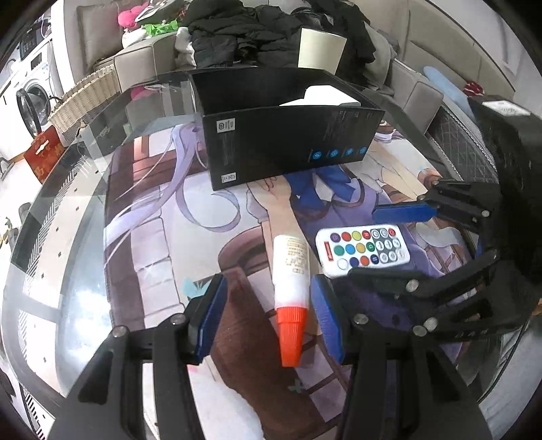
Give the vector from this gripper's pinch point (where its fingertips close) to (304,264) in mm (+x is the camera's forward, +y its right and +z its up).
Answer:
(0, 23, 10)

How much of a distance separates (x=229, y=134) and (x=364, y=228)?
0.426 feet

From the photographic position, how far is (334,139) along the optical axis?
0.175 m

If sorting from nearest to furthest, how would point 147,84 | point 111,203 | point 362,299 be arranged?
point 362,299 < point 111,203 < point 147,84

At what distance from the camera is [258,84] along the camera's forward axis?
0.669 feet

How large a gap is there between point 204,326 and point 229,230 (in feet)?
0.294

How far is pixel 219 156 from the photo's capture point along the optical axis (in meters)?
0.146

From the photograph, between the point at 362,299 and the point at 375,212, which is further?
the point at 375,212

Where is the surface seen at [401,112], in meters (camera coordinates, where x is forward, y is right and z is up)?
(0.379, 0.325, 0.278)

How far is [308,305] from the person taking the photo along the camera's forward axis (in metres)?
0.119

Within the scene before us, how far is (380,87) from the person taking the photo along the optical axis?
66.7 cm

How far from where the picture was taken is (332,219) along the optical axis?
0.566ft

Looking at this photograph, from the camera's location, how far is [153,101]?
0.960 feet

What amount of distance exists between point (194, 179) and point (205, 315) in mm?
136

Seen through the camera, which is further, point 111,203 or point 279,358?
point 111,203

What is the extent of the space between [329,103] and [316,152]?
0.164 ft

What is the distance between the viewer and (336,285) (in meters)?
0.141

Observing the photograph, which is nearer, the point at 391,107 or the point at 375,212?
the point at 375,212

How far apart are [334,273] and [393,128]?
31.5 cm

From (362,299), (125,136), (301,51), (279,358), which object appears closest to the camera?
(279,358)

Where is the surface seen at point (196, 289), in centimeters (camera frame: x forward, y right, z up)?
(13.0, -4.9, -4.3)

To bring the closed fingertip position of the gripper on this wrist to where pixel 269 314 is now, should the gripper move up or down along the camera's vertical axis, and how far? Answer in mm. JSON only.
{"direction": "down", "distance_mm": 23}

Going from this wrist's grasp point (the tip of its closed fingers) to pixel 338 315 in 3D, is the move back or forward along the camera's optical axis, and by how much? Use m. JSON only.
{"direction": "back", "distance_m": 0.055}

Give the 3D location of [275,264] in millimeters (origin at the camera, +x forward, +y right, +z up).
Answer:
(132, 4, -25)

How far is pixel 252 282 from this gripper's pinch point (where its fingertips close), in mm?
14

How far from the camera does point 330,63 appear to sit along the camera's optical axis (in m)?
0.278

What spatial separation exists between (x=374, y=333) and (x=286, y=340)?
55 millimetres
